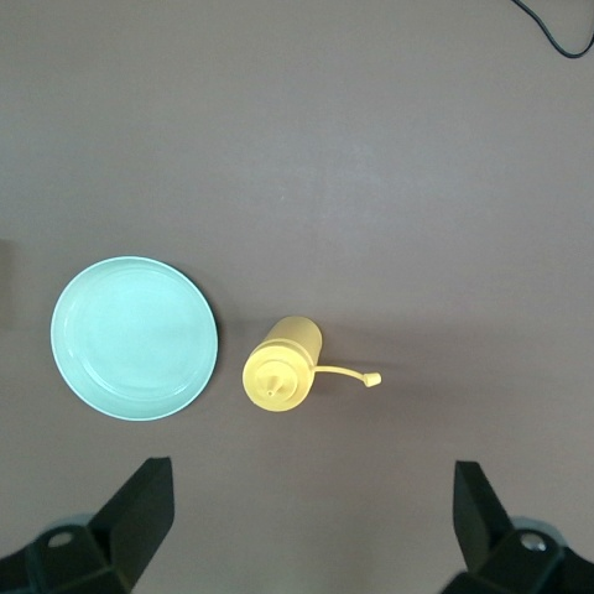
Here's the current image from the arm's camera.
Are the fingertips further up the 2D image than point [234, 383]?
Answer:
No.
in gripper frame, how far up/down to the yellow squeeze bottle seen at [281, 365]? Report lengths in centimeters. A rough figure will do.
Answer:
It's 3 centimeters down in the gripper's frame.
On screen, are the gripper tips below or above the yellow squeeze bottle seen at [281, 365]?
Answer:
The gripper tips appear below the yellow squeeze bottle seen at [281, 365] in the photo.
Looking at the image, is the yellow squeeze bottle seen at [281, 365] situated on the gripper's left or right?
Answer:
left
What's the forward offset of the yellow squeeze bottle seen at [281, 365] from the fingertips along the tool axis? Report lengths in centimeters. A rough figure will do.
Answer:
25 centimeters or so.
